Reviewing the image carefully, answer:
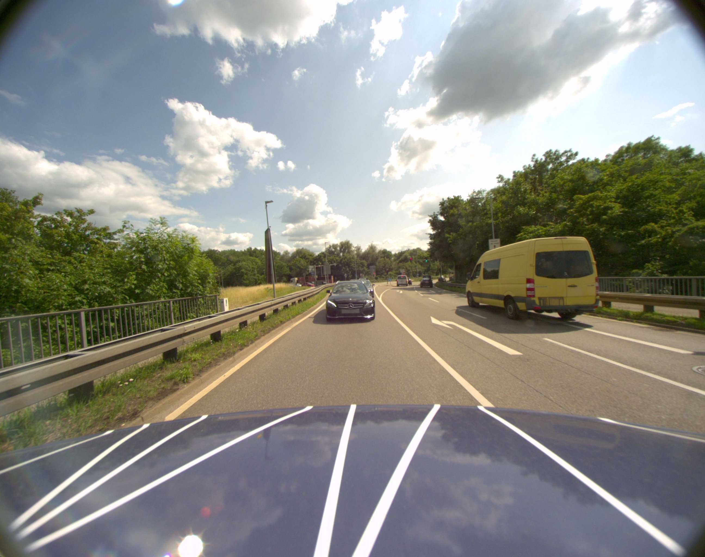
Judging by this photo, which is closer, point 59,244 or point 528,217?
point 59,244

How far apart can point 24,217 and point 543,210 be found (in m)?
30.1

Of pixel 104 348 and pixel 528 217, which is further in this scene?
pixel 528 217

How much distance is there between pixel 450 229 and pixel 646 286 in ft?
70.0

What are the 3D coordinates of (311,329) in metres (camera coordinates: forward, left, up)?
(8.27, 1.42, -1.60)

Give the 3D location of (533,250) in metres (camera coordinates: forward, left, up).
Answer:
(7.42, -5.37, 0.91)

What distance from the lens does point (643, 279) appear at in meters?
12.0

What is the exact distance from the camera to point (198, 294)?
9316mm

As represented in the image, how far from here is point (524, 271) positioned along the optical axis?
25.3 feet

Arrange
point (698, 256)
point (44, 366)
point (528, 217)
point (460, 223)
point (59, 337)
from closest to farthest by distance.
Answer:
point (44, 366)
point (59, 337)
point (698, 256)
point (528, 217)
point (460, 223)

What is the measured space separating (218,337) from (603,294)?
952 cm

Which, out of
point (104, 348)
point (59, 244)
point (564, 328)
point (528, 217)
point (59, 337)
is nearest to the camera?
point (59, 337)

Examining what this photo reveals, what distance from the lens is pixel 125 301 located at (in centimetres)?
711

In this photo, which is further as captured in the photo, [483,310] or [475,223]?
[475,223]

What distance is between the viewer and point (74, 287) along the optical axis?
649 cm

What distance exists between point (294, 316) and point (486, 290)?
7855mm

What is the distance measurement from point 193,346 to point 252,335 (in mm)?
2494

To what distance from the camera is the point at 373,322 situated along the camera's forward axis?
9644mm

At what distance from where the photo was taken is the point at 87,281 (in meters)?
6.16

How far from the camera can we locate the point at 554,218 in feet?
75.2

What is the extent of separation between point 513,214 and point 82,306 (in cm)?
2643

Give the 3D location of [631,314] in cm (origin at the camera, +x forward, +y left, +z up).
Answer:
(889, -998, -119)

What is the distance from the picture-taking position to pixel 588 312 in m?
6.58
